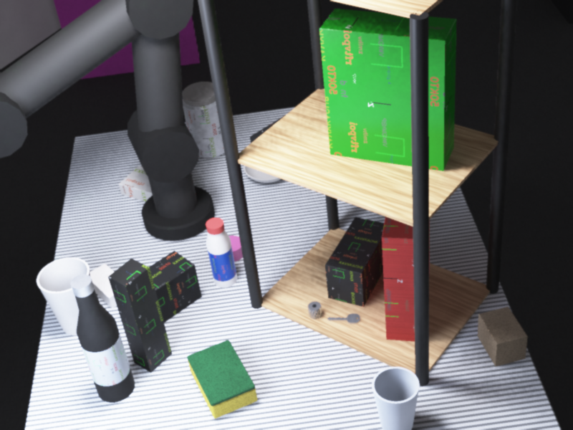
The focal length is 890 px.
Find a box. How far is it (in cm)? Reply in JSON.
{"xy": [383, 87], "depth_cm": 120.9}
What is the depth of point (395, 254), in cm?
130.8
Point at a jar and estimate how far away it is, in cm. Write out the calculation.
Position in the image: (203, 119)
Endpoints: (195, 83), (208, 158)
Span in pixels = √((208 - 195)² + (158 - 83)²) = 76 px
Real span ≈ 15.8 cm
Distance from the camera = focal length · real span / span in pixels = 890 · 15.8 / 76 = 185.0 cm
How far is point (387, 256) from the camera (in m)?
1.315
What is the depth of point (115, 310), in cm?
155.2
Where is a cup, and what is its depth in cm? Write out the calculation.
Position in the image: (396, 390)
Endpoints: (374, 398), (417, 398)
Span in pixels = 417 - 374 = 43 px
Real span ≈ 5.8 cm
Distance from the camera = focal length · real span / span in pixels = 890 · 5.8 / 43 = 120.0 cm
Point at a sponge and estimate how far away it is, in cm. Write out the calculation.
Position in the image: (222, 378)
Endpoints: (199, 389), (244, 367)
Span in pixels = √((244 - 199)² + (389 - 367)²) = 50 px
Real span ≈ 7.7 cm
Distance from the camera = focal length · real span / span in pixels = 890 · 7.7 / 50 = 137.1 cm
